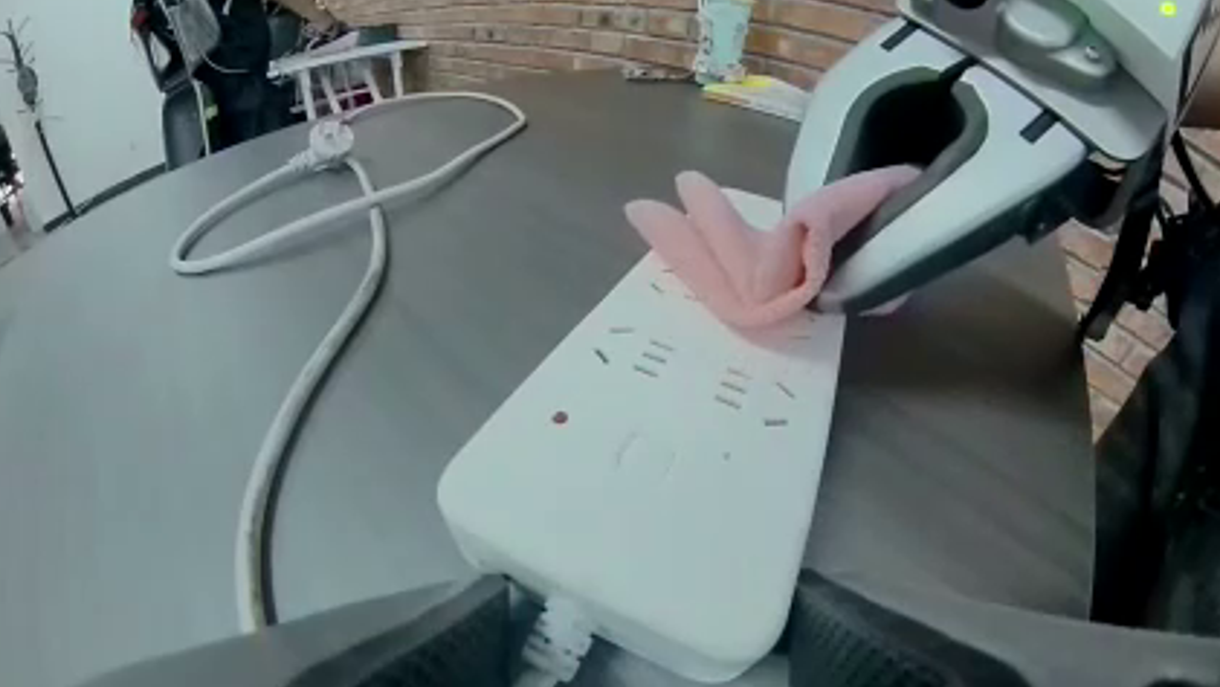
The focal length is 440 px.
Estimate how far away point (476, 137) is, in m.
0.381
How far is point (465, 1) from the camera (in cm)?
114.9
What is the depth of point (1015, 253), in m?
0.302
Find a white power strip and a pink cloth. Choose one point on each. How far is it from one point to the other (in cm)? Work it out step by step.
White power strip: pixel (644, 476), depth ≈ 10.2 cm
Pink cloth: pixel (749, 276), depth ≈ 14.6 cm
Difference in the image plane ≈ 6.7 cm
Depth difference = 14.6 - 10.2 = 4.4 cm
Total distance = √(difference in the image plane² + depth difference²) = √(6.7² + 4.4²) = 8.0 cm
